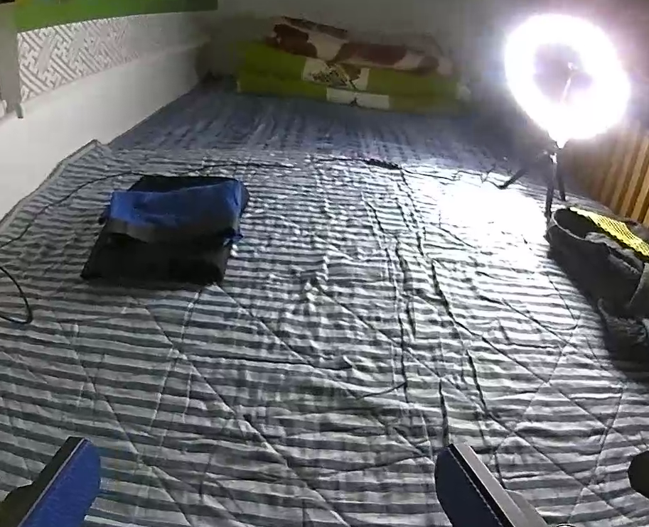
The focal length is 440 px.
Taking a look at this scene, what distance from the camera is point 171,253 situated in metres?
0.56

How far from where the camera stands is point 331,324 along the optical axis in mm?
526

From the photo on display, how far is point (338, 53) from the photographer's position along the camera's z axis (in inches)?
58.62

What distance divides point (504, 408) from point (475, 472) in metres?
0.39

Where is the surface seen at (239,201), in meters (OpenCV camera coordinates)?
(-0.123, -0.093, 0.638)

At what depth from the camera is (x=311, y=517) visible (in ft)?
1.04

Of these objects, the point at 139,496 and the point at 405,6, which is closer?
the point at 139,496

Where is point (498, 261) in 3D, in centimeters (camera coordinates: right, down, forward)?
(29.0, -0.9, 69.2)

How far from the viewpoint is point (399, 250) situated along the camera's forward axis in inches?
26.86

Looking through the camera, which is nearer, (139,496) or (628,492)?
(139,496)

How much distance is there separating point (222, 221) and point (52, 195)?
42.6 centimetres

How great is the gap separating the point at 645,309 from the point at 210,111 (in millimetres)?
1306

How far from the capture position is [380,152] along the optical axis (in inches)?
43.89

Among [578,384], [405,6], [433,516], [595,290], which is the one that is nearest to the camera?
[433,516]

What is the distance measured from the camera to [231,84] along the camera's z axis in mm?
1778

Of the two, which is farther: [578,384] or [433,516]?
[578,384]

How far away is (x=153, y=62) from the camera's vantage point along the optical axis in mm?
1235

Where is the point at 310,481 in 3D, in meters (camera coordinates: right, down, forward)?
(-0.008, 0.187, 0.346)

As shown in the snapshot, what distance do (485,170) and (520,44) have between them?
0.36m

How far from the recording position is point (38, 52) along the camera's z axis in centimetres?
60.7

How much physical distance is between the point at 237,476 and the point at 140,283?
316mm

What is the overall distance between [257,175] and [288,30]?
890 mm

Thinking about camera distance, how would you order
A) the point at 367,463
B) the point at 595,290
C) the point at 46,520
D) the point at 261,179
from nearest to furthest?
the point at 46,520 < the point at 367,463 < the point at 595,290 < the point at 261,179
